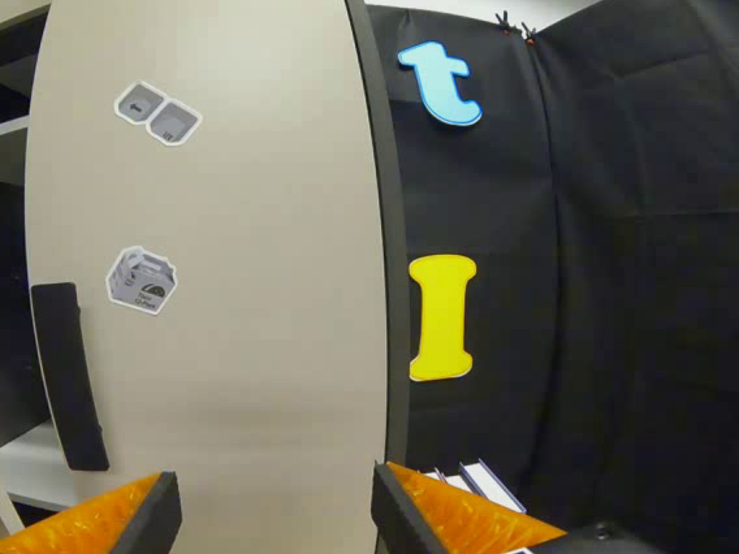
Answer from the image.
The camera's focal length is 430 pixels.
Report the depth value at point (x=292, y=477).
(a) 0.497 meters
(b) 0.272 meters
(b)
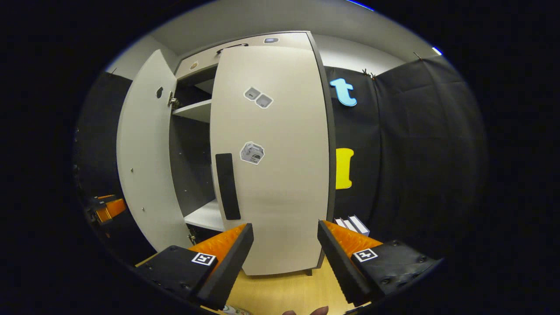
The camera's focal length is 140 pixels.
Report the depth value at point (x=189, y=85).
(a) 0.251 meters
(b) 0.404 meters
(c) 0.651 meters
(b)
